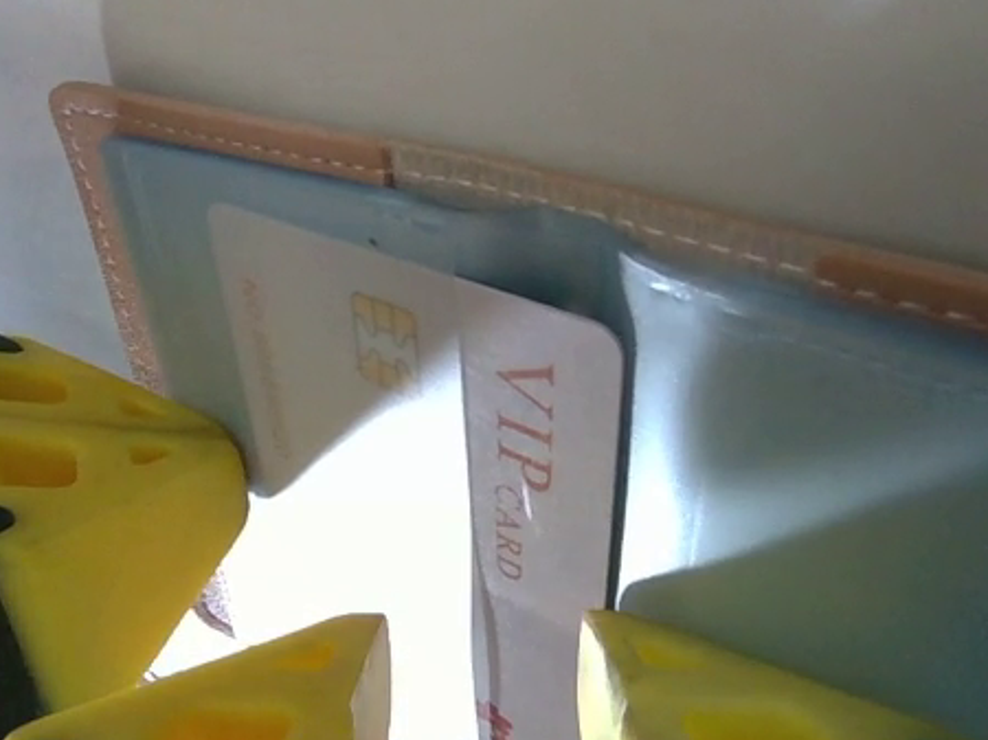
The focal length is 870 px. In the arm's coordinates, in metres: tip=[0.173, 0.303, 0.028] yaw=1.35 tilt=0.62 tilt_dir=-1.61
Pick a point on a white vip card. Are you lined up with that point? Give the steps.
White vip card: at (438, 416)
Where the gripper would land if it went straight down: (533, 600)
Error right in the picture ≈ -0.014 m
Error up in the picture ≈ 0.020 m
Picture right, in the arm's axes = (cos(yaw), sin(yaw)) = (cos(1.35), sin(1.35)) = (0.219, 0.976)
Picture up, in the arm's axes = (-sin(yaw), cos(yaw)) = (-0.976, 0.219)
Move = error right * picture right + error up * picture up = -0.014 * (0.219, 0.976) + 0.020 * (-0.976, 0.219) = (-0.023, -0.009) m
Goal = tip + move = (0.173, 0.303) + (-0.023, -0.009) = (0.150, 0.294) m
Length of the move = sqrt((-0.023)^2 + (-0.009)^2) = 0.025 m
Lined up (within 0.02 m)? 0.025 >= 0.02, so no
